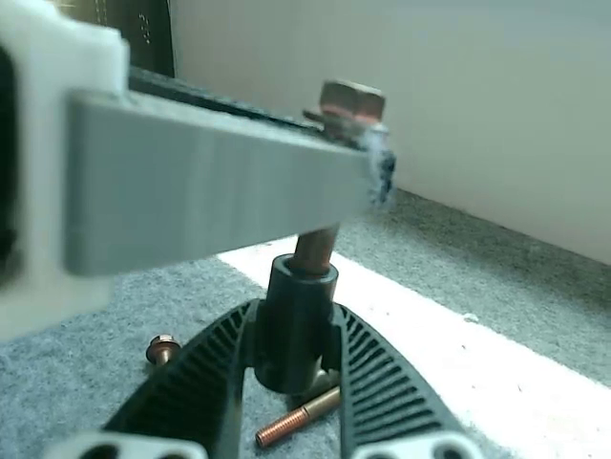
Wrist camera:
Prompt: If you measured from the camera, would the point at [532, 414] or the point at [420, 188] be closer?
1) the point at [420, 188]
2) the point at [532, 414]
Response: 2

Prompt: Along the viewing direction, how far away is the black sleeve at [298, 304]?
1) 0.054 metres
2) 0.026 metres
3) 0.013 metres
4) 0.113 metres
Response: 4

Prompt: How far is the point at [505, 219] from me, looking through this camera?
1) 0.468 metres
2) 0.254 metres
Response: 1

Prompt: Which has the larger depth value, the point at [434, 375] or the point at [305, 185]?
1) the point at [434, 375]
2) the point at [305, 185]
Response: 1

